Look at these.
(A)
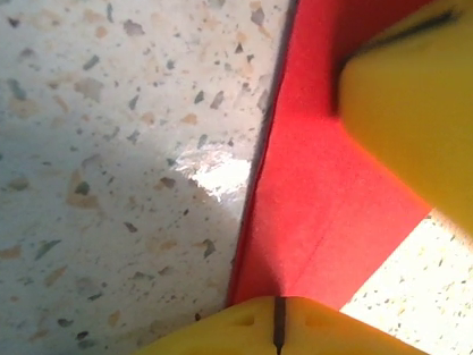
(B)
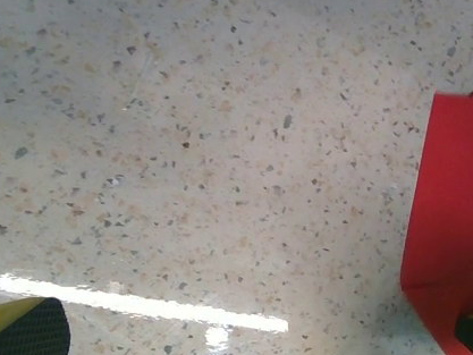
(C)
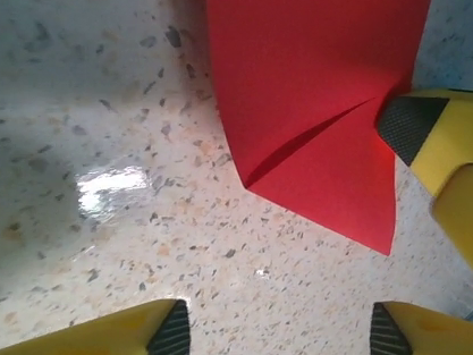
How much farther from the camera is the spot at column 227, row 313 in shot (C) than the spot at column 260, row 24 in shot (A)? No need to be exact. 89 millimeters
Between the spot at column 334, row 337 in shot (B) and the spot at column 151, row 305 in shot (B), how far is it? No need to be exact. 92 millimeters
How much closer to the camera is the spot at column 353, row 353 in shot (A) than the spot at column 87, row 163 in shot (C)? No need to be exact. 27 millimeters
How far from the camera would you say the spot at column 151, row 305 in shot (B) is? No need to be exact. 180 millimeters
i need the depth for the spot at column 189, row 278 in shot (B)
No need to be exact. 182 millimeters
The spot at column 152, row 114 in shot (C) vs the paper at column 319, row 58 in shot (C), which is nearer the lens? the spot at column 152, row 114 in shot (C)
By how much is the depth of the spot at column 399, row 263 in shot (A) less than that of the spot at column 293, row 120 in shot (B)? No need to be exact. 58 millimeters
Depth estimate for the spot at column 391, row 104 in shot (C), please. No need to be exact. 153 millimeters
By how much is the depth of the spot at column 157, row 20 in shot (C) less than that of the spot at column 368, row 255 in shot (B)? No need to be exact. 115 millimeters
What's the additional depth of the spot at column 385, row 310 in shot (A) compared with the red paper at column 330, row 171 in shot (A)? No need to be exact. 33 millimeters
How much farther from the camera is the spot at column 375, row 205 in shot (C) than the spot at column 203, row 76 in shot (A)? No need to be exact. 115 millimeters
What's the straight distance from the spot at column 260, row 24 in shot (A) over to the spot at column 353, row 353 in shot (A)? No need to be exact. 55 millimeters
